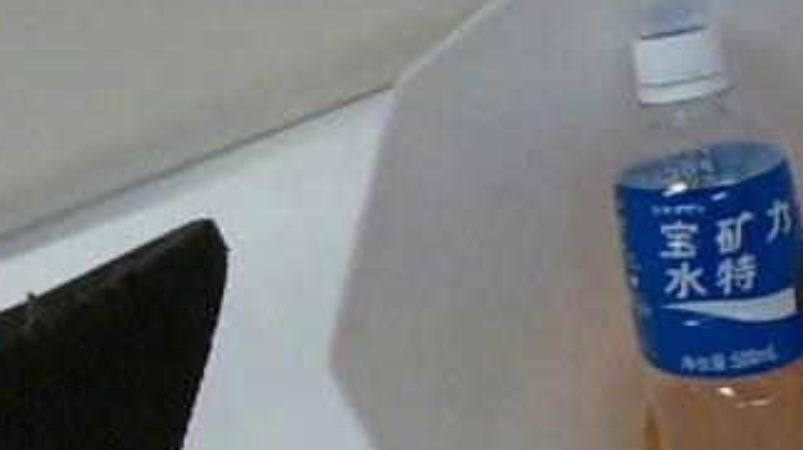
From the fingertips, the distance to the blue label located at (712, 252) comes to 17.9 cm.
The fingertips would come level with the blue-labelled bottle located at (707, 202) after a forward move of 10.2 cm.
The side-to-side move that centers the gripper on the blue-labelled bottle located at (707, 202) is 5.7 cm right.
